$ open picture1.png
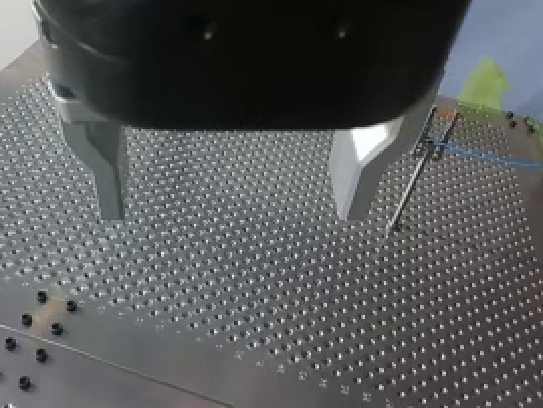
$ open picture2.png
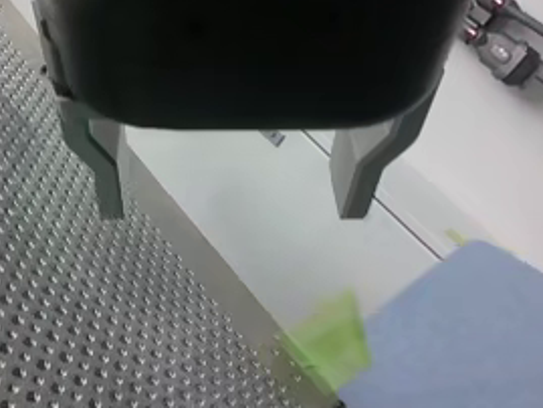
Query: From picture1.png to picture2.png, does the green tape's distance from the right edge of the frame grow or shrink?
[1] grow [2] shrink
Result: 1
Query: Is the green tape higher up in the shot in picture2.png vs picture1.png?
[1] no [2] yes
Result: 1
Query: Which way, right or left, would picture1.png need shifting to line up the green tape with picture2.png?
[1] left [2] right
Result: 1
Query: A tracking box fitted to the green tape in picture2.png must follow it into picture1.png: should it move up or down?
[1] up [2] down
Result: 1
